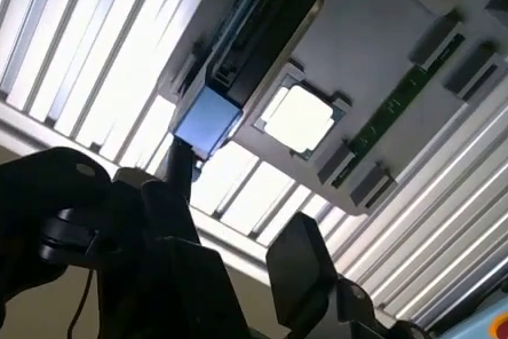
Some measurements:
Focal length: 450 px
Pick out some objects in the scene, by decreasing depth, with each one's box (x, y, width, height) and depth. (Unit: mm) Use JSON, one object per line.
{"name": "white square chip", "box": [261, 85, 73, 68], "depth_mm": 337}
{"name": "green circuit board", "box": [332, 34, 134, 154], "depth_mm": 321}

